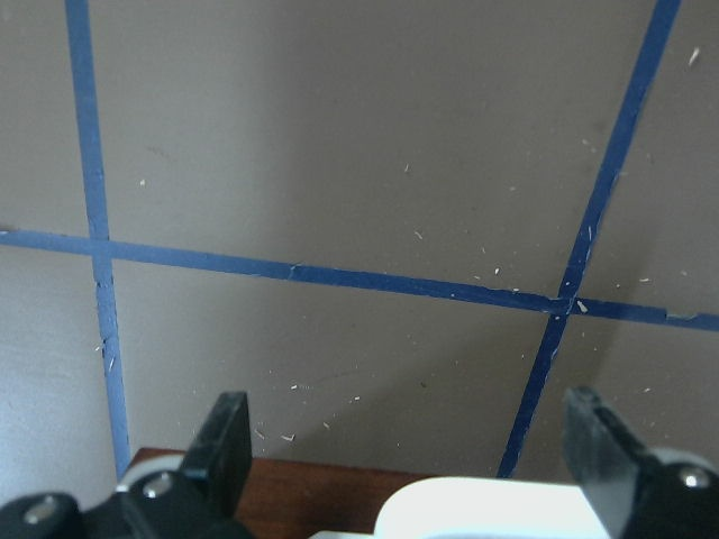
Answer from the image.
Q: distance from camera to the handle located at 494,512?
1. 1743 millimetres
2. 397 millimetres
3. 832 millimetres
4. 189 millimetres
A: 4
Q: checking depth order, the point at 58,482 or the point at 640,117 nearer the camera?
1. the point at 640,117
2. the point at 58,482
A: 1
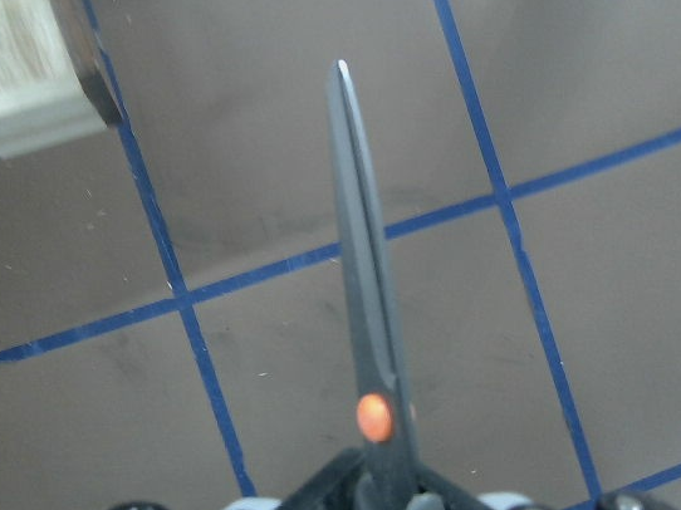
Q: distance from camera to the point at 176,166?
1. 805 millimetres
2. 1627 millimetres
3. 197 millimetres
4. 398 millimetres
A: 4
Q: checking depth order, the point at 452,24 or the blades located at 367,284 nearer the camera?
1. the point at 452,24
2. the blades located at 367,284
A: 2
